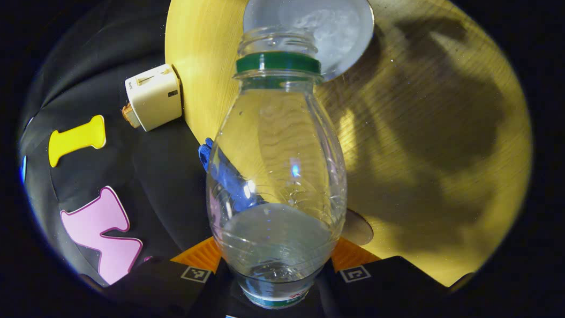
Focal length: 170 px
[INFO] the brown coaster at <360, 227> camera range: 193 mm
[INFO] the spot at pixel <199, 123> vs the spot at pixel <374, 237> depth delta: 232 mm
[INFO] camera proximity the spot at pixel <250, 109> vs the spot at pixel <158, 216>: The spot at pixel <250, 109>
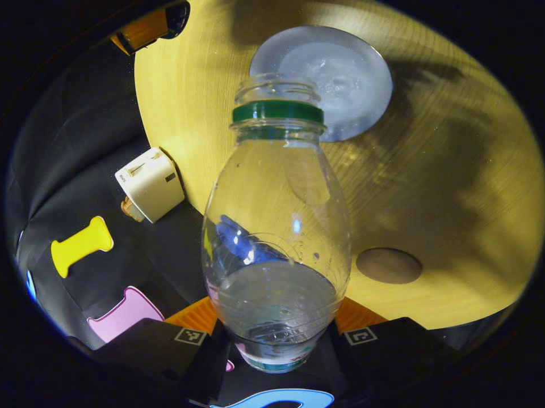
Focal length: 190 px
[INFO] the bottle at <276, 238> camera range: 68 mm
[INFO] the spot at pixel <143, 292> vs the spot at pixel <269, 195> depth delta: 260 mm
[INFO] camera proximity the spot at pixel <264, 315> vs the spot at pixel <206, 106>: The spot at pixel <264, 315>
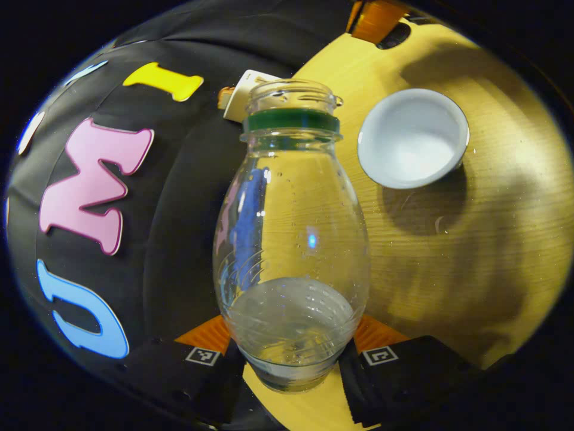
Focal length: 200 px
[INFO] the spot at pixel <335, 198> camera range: 69 mm
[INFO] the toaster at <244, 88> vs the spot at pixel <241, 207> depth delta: 325 mm
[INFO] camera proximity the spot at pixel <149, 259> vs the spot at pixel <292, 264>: The spot at pixel <292, 264>
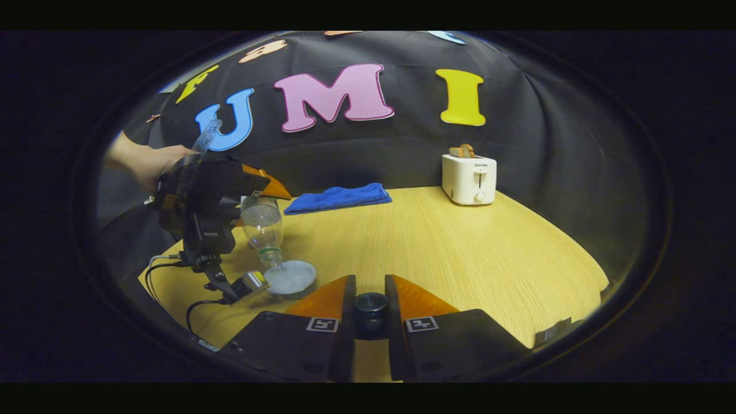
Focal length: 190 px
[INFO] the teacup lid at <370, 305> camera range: 101 mm
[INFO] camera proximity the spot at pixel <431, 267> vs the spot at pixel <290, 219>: The spot at pixel <431, 267>
